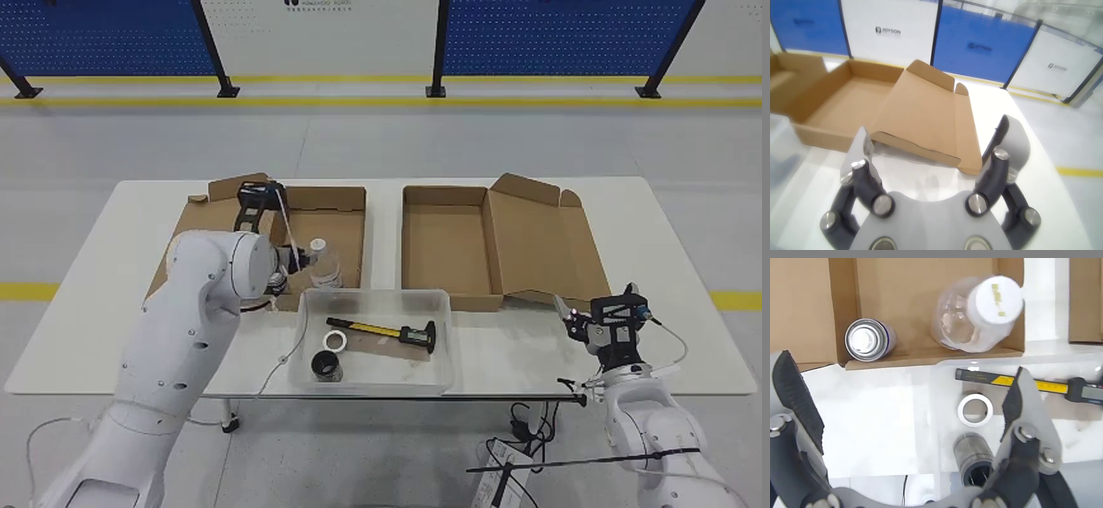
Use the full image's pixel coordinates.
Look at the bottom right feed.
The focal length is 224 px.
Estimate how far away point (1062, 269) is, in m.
0.306
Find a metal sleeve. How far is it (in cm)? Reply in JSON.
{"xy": [974, 454], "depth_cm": 27.9}
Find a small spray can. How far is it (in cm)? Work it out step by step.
Position in the image: (867, 339)
Opposite edges: (870, 318), (870, 361)
Apparent span = 361 - 318 = 43 px
Actual span ≈ 4.3 cm
Depth = focal length × actual span / apparent span = 224 × 4.3 / 43 = 22.4 cm
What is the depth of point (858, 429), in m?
0.338
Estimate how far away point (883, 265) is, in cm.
31.0
